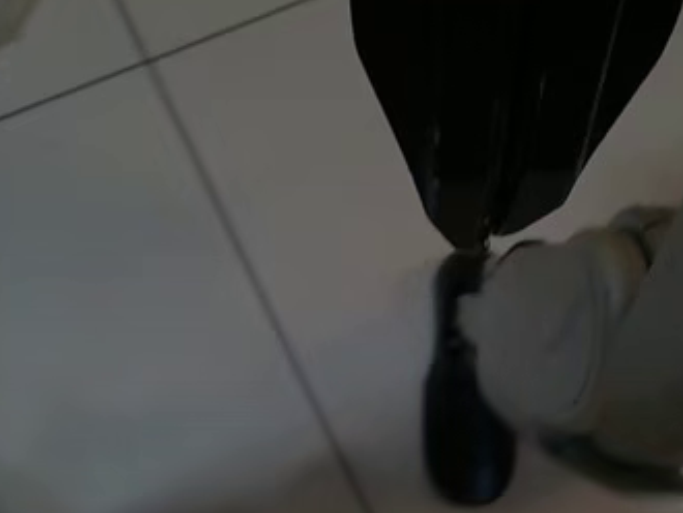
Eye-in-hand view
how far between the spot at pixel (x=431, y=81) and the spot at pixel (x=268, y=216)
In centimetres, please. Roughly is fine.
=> 57 cm.
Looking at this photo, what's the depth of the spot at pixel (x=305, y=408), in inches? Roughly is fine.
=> 25 in.
